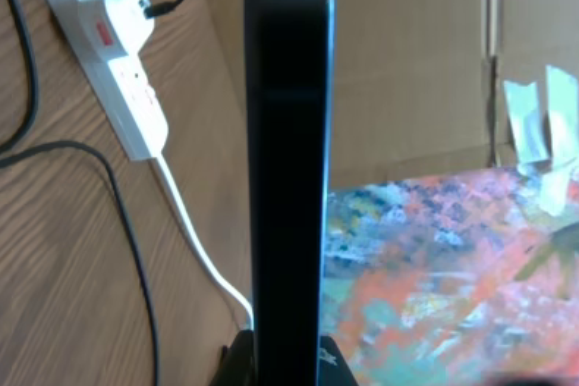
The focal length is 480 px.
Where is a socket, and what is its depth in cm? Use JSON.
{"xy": [96, 9], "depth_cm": 34.5}
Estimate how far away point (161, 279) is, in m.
0.471
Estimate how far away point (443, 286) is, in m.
1.119
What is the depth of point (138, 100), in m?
0.425
